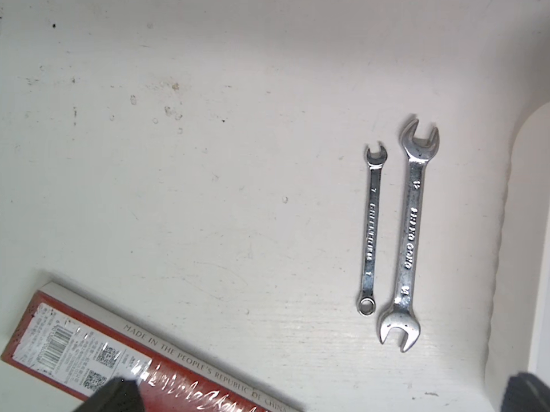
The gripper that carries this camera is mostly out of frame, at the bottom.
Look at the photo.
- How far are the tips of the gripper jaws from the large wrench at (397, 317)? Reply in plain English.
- Measured at the fingertips, my distance to the large wrench at (397, 317) is 18.6 cm.
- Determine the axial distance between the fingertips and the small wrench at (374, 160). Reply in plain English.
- Depth-wise, along the approach, the small wrench at (374, 160) lies in front of the fingers by 17.6 cm.
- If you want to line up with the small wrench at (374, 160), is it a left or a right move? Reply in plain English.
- To line up with the small wrench at (374, 160), the gripper must shift right.
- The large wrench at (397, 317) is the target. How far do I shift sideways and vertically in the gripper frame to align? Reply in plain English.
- To center the large wrench at (397, 317) on the tool axis, the gripper moves 5.0 cm to the right and 11.7 cm down.
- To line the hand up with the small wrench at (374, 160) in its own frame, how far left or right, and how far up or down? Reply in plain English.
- The in-plane displacement from the gripper axis to the small wrench at (374, 160) amounts to 3.3 cm to the right and 2.1 cm down.
